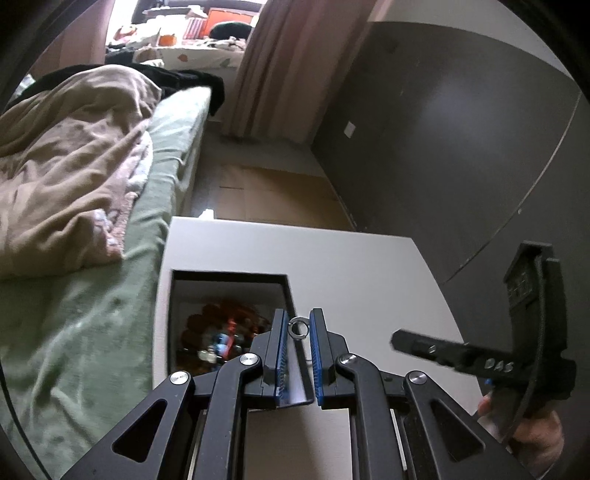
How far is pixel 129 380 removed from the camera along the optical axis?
0.14 meters

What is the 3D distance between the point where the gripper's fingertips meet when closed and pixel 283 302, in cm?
6.8

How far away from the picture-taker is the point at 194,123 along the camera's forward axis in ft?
1.74

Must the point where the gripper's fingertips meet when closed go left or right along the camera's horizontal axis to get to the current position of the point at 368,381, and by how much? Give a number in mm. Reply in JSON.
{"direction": "right", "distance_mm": 25}

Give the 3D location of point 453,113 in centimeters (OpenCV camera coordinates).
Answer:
(57.7, -52.5, 55.8)

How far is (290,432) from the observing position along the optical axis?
6.33 inches

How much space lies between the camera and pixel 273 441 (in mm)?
151

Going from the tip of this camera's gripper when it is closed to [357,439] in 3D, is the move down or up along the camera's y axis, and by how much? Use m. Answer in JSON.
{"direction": "down", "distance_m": 0.016}

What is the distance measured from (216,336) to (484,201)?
767 millimetres

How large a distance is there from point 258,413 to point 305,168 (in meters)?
1.42

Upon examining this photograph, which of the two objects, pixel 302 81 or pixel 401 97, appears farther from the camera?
pixel 302 81

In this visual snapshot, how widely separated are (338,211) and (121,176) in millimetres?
1074

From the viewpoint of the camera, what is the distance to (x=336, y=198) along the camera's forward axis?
128.6 cm

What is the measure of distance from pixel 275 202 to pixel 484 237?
2.967ft

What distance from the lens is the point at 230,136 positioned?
4.535 feet

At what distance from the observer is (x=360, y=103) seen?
105.3 centimetres

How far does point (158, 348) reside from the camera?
169mm

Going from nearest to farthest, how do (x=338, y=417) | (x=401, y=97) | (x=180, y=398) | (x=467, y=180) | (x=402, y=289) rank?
1. (x=180, y=398)
2. (x=338, y=417)
3. (x=402, y=289)
4. (x=467, y=180)
5. (x=401, y=97)

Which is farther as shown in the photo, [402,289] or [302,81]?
[302,81]

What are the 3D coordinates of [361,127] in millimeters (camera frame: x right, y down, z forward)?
(354, -710, 1067)

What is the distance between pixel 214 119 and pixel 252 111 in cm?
27.7

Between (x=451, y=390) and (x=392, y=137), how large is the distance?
3.276ft

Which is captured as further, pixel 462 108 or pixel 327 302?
pixel 462 108

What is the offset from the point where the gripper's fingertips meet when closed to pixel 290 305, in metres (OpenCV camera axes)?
(-0.005, 0.006, 0.057)

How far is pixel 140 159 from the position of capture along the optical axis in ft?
1.02

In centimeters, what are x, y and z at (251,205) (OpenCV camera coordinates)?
(-20.7, -23.4, 101.6)

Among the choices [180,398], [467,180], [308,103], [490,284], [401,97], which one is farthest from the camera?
[308,103]
